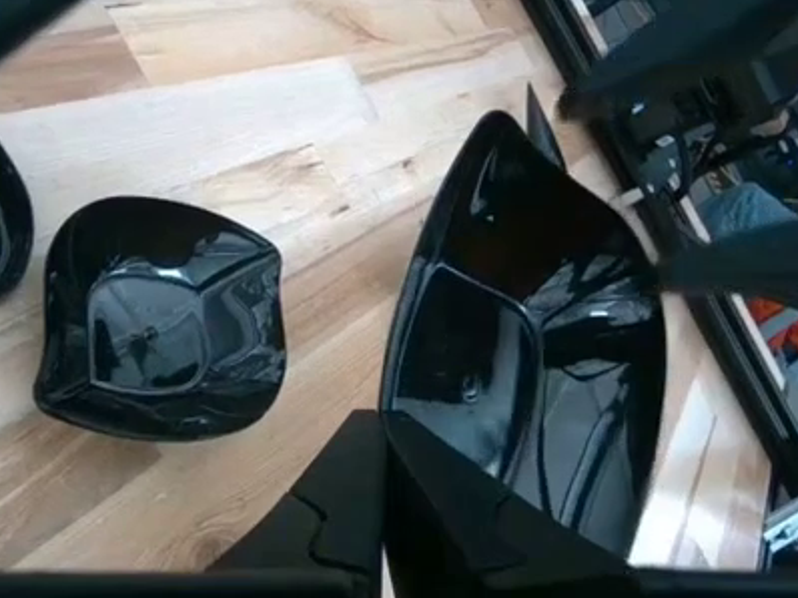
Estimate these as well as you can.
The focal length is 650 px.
Give your best guess for how wide the black plate seen at column 165, row 358 is. [millimetres] Reply in plain English.
Answer: That'd be about 85mm.
Need depth of the black plate seen at column 165, row 358 from the camera. [millimetres] Reply in plain English.
Answer: Maybe 222mm.
